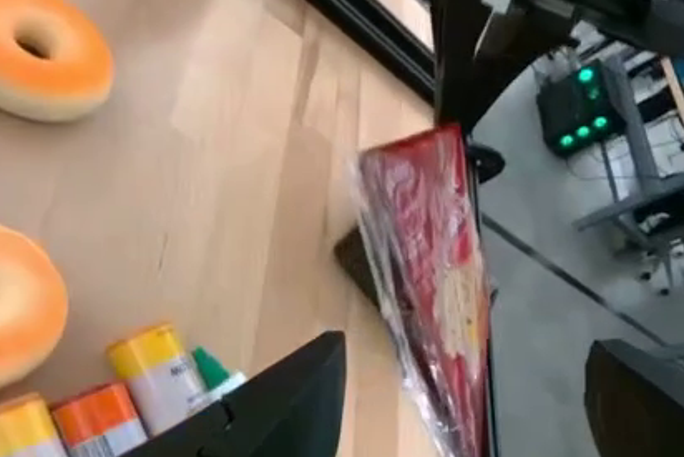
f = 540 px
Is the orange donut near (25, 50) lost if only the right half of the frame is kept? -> Yes
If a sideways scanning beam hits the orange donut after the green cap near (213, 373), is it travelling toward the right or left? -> Left
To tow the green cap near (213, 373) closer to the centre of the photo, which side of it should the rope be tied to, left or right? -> Right
